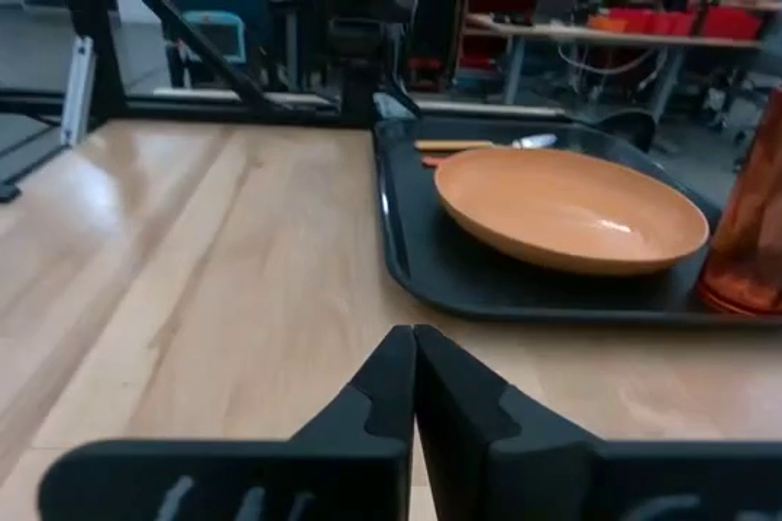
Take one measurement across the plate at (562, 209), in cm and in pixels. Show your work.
Physical span ≈ 23.3 cm
Edge pixels: (435, 178), (702, 245)
Span in pixels = √((702 - 435)² + (245 - 178)²) = 275 px
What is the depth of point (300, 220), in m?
0.431
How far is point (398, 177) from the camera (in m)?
0.529
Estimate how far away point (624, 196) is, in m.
0.482
